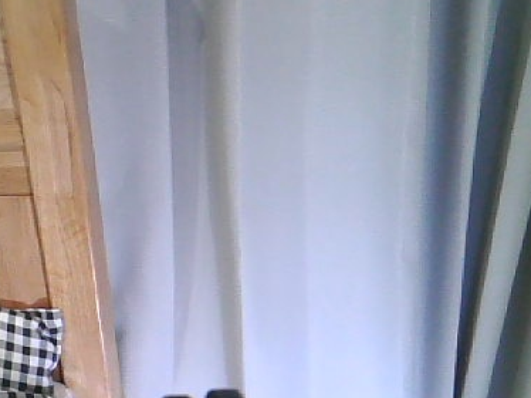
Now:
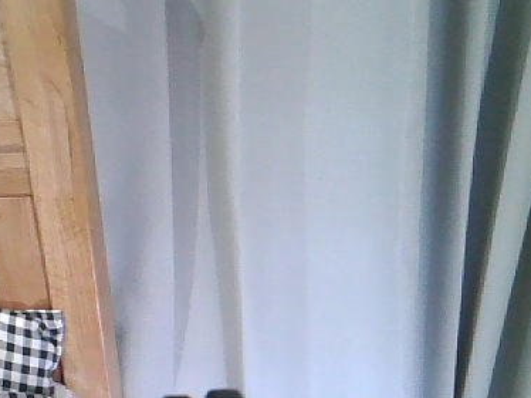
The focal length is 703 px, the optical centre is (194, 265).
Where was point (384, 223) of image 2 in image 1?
[384, 223]
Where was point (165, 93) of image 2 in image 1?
[165, 91]
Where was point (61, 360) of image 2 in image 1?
[61, 359]
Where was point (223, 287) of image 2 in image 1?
[223, 287]
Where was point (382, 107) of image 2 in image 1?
[383, 106]
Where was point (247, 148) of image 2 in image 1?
[247, 147]
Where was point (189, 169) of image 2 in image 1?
[189, 168]
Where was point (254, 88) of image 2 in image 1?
[255, 87]
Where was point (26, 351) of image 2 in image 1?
[25, 351]
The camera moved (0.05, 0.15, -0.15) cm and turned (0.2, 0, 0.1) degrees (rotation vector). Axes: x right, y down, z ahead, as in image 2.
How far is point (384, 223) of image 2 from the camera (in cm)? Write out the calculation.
In image 1: (384, 223)
Lens distortion: small
With the camera's turn undone = (384, 223) rotated by (-0.2, 0, -0.1) degrees = (384, 225)
Parallax in y = 225 - 223 = 2 px, too small to triangulate
Estimated depth ≈ 87.9 cm
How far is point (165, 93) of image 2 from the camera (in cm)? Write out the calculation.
In image 1: (165, 91)
Lens distortion: small
With the camera's turn undone = (165, 91) rotated by (-0.2, 0, -0.1) degrees = (165, 94)
Parallax in y = 94 - 93 = 1 px, too small to triangulate
Estimated depth ≈ 88.1 cm
